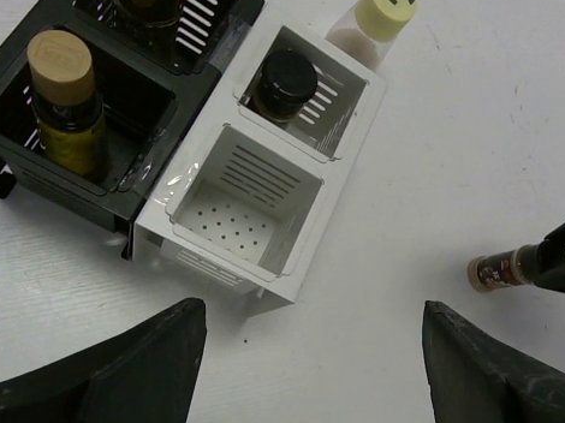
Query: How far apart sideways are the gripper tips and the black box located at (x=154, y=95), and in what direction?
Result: 0.109 meters left to line up with the black box located at (x=154, y=95).
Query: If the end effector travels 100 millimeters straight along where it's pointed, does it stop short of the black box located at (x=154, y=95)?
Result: yes
